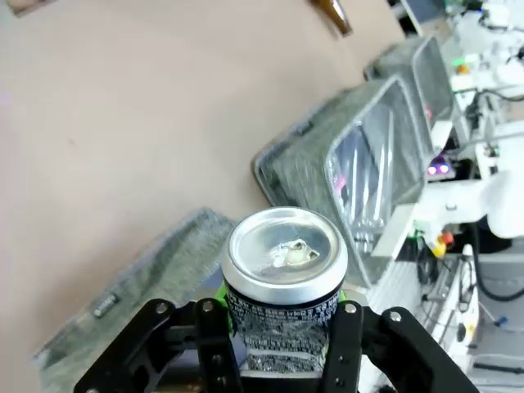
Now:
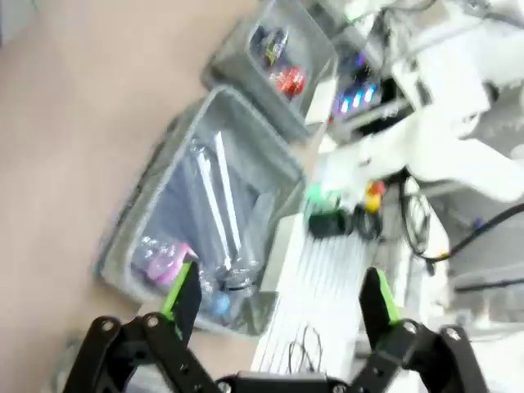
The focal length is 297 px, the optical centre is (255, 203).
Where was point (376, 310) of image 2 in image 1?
on the gripper
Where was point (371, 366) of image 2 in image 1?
on the gripper
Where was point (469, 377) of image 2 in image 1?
on the gripper
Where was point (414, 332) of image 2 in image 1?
on the gripper
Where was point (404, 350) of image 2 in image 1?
on the gripper
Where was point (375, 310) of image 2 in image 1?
on the gripper
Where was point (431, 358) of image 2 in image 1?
on the gripper
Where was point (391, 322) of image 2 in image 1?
on the gripper
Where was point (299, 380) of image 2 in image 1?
on the gripper
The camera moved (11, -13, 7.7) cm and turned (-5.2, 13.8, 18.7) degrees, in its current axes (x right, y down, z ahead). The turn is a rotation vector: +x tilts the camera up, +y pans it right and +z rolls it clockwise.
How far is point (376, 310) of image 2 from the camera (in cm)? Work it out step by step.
Match in image 1: it moves with the camera, so can't triangulate
Depth by eye ≈ 11.4 cm
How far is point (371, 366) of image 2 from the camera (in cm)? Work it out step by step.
Match in image 1: it moves with the camera, so can't triangulate
Depth by eye ≈ 7.2 cm
